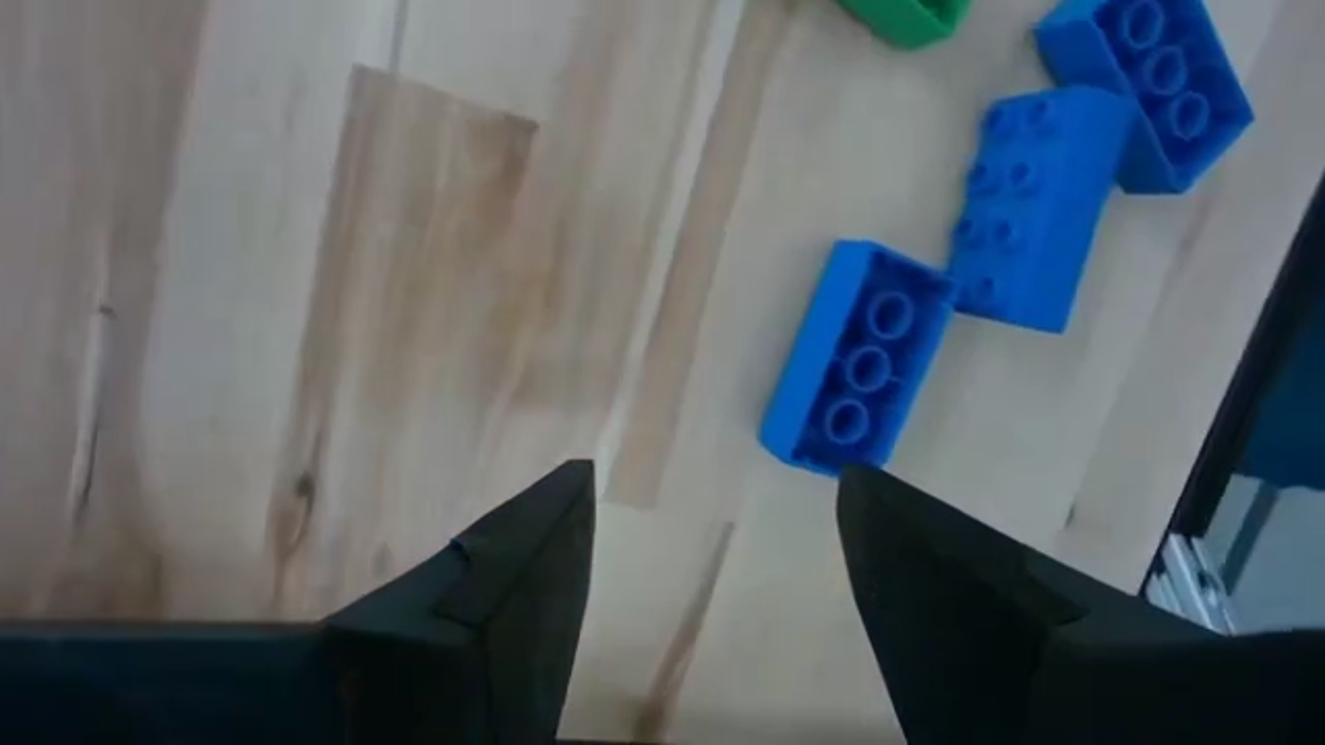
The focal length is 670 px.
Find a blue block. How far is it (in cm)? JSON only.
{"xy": [880, 307], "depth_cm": 19.2}
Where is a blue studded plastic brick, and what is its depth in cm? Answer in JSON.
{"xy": [1133, 48], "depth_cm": 18.6}
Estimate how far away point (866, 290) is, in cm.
18.7
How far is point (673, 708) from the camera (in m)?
0.232
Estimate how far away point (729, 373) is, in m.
0.204
